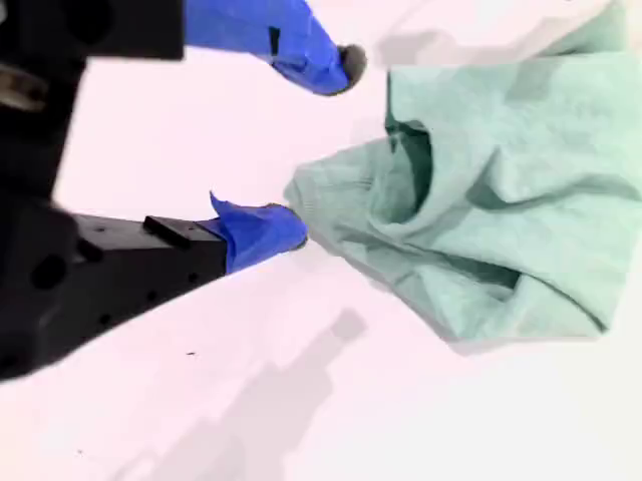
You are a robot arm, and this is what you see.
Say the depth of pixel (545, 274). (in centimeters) Depth: 14cm.
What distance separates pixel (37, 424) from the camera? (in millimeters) 265mm from the camera.
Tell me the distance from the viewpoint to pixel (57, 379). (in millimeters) 272mm, roughly.
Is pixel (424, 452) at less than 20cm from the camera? Yes
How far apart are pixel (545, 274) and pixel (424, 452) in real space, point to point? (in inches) roughly 3in
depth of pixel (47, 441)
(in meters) It's about 0.26m away.
